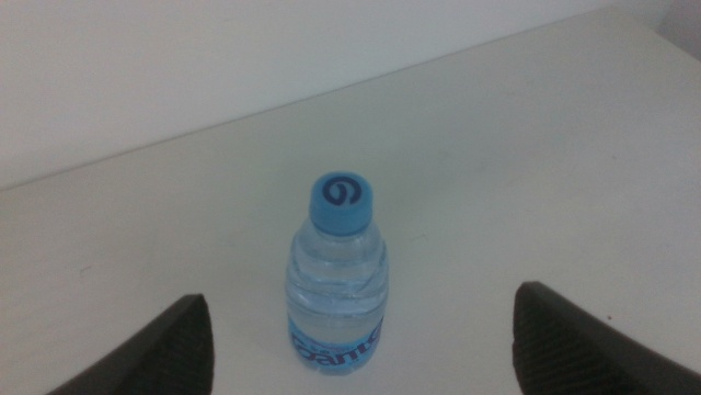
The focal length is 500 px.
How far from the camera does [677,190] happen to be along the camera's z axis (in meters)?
0.502

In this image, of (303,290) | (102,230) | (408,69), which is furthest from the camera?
(408,69)

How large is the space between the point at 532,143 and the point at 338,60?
0.233m

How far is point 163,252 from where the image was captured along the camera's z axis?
1.454 feet

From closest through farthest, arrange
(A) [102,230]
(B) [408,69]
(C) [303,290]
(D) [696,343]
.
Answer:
(C) [303,290], (D) [696,343], (A) [102,230], (B) [408,69]

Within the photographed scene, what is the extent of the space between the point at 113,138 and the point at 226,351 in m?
0.229

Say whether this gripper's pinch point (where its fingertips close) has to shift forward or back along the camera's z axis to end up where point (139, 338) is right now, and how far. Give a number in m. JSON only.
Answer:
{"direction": "back", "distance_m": 0.026}

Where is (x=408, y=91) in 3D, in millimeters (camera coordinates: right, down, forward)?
(70, -129, 612)

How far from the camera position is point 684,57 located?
2.272 feet

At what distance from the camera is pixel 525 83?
0.633m

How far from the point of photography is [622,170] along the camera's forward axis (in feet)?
1.723

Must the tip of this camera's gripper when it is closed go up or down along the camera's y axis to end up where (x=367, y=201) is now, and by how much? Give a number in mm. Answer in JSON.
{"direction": "up", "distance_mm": 29}

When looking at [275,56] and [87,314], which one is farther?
[275,56]

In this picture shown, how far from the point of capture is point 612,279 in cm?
42.5

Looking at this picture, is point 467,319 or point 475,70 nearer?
point 467,319

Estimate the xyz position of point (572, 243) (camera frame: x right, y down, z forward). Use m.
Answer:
(0.201, 0.042, 0.454)

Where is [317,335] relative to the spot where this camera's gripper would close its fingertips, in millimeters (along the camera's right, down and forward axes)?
(-25, 53, 184)

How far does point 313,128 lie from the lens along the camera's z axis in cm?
56.2

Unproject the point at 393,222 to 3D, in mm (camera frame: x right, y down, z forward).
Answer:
(40, 24, 471)

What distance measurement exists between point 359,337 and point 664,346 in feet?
0.810

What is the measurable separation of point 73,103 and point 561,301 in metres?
0.439

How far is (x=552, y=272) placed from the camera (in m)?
0.431

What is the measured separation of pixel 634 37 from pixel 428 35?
362 millimetres

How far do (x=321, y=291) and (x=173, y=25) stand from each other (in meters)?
0.277

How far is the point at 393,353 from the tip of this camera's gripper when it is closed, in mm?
273

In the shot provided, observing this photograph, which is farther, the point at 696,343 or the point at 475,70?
the point at 475,70

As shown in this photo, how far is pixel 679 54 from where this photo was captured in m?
0.697
